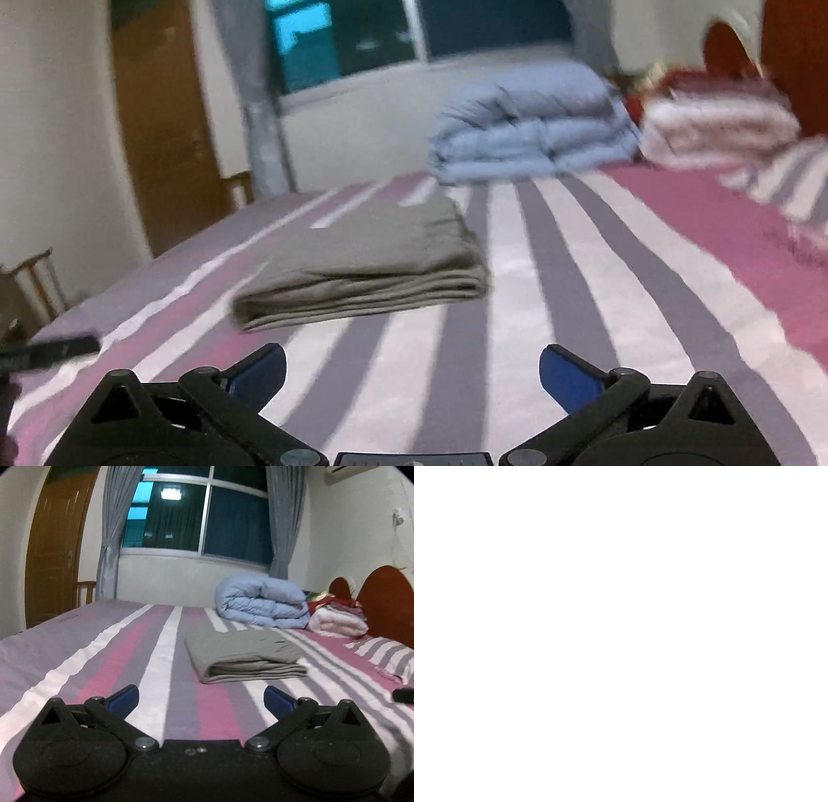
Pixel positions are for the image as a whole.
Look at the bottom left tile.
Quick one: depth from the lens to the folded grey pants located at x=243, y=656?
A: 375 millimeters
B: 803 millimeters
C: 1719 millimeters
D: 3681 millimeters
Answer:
A: 375 millimeters
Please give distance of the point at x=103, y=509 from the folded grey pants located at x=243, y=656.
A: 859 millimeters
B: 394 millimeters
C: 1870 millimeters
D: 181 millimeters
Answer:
C: 1870 millimeters
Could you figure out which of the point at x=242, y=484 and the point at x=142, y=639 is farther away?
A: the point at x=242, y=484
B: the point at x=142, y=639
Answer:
A: the point at x=242, y=484
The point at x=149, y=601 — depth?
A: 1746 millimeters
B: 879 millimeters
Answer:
A: 1746 millimeters
